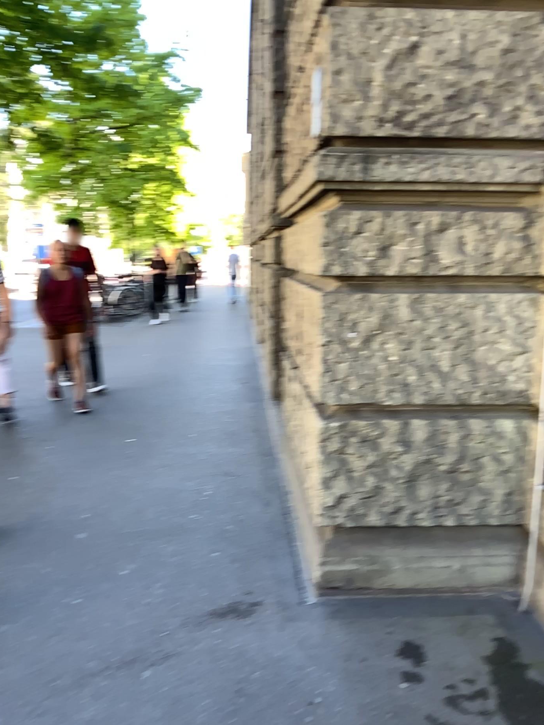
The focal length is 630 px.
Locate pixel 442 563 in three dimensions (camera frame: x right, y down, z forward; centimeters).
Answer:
(71, 84, 261)

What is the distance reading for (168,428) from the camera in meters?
5.00

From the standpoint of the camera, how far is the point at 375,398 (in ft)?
8.13

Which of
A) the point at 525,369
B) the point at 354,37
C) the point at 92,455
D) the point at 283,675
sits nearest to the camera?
the point at 283,675

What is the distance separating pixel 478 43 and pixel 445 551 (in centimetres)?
198

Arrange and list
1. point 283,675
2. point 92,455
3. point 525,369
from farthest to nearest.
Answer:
point 92,455
point 525,369
point 283,675

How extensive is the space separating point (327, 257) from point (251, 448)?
2.45 metres

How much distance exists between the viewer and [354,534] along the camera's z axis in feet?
8.50

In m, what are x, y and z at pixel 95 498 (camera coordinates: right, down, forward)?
(-1.00, 0.77, 3.57)

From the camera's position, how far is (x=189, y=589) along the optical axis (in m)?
2.61

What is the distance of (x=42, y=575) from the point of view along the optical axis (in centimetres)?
272

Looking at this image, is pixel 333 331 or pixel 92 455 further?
pixel 92 455

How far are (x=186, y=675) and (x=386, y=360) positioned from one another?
1328 mm

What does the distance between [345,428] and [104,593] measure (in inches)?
47.2

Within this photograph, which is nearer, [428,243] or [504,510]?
[428,243]

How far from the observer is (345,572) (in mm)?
2586

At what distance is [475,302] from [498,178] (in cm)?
47

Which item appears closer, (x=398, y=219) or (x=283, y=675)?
(x=283, y=675)

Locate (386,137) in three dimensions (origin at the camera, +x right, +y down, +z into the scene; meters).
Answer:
(0.42, -0.83, 2.30)

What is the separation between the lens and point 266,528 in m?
3.20

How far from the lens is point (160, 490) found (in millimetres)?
3716

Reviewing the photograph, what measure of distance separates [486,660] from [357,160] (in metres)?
1.83

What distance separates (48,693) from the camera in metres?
2.02
